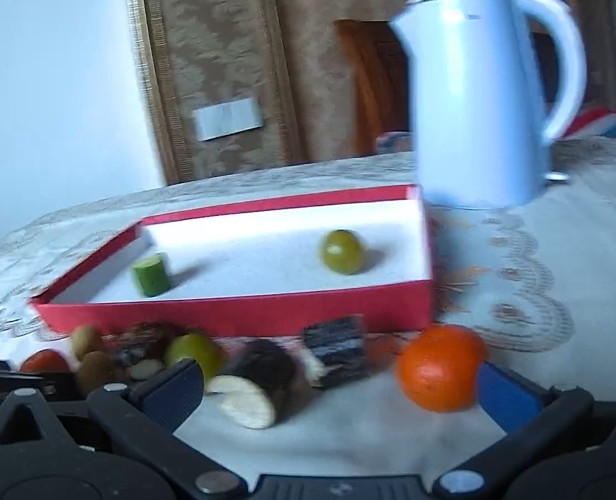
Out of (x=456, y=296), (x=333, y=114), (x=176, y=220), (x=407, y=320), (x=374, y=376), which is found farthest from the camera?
(x=333, y=114)

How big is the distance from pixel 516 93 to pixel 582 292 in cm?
23.5

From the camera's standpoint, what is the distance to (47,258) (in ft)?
1.762

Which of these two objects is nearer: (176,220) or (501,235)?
(501,235)

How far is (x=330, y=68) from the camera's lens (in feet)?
4.210

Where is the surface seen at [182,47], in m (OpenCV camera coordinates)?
(-0.347, -0.548, 1.000)

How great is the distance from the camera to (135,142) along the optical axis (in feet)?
3.405

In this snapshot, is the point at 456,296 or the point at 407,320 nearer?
the point at 407,320

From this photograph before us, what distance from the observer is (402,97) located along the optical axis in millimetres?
1285

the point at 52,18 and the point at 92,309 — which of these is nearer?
the point at 92,309

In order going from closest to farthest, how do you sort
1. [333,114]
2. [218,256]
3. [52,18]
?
[218,256] → [52,18] → [333,114]

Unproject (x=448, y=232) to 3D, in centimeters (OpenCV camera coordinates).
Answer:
(12.5, -1.6, 35.8)

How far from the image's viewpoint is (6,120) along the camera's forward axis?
930 mm

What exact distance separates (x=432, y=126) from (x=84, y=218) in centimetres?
64.8

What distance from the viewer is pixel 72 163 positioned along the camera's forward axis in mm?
1018

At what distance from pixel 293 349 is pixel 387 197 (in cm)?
20.5

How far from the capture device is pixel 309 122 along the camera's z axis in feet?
4.240

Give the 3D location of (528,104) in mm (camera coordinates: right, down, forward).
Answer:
(227, -155, 372)

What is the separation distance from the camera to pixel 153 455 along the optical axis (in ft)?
0.206

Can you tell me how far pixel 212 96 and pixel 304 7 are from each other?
445mm

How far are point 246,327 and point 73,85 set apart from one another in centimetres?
104.2

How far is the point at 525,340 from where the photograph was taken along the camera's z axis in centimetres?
20.5

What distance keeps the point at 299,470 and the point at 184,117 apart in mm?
1057
